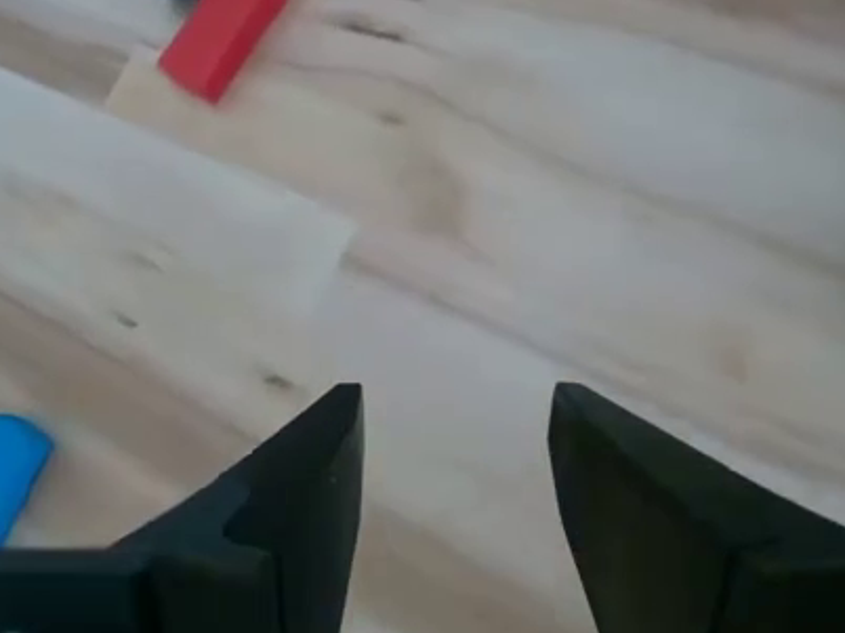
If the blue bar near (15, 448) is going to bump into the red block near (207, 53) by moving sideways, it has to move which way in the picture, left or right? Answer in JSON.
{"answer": "right"}

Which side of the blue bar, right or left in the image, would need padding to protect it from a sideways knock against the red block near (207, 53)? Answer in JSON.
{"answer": "right"}

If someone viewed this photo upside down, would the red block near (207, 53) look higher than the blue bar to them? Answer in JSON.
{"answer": "no"}

